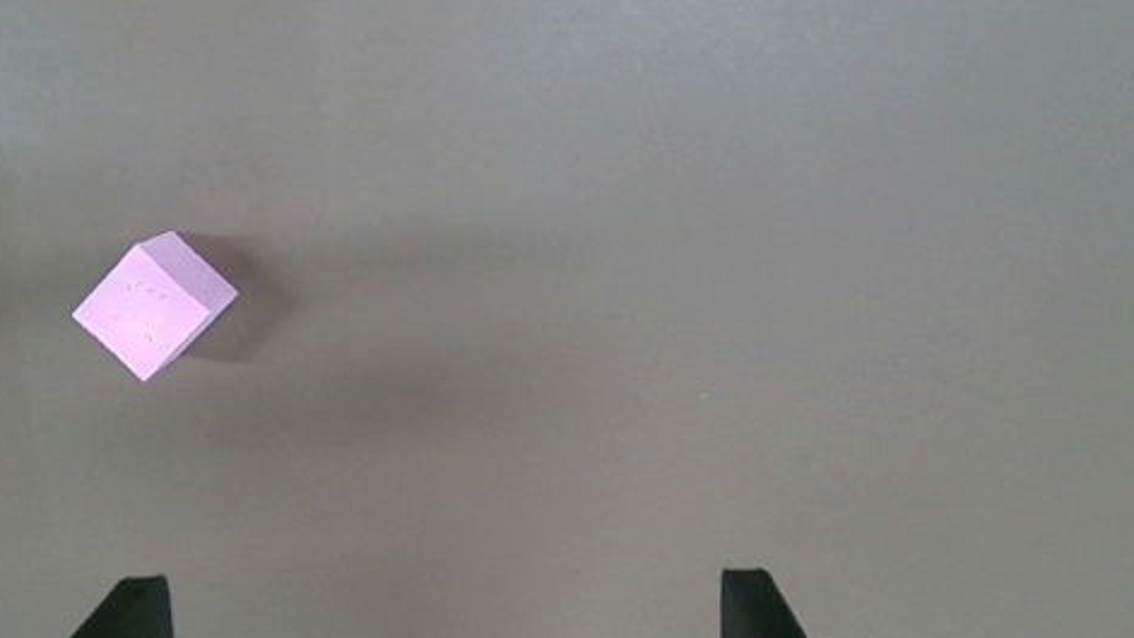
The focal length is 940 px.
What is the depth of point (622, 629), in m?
0.651
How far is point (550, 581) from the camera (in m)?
0.647
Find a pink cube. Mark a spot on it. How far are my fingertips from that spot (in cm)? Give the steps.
Where the fingertips would meet: pixel (447, 588), depth ≈ 16.4 cm
Pink cube: pixel (162, 294), depth ≈ 55.8 cm
Ahead = object depth - fingertip depth = 55.8 - 16.4 = 39.4 cm
Right of the fingertips ≈ -19.7 cm
Down from the fingertips ≈ -3.2 cm
Straight-line distance = √(ahead² + right² + down²) = √(39.4² + (-19.7)² + (-3.2)²) = 44.2 cm
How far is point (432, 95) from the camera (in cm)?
59.4
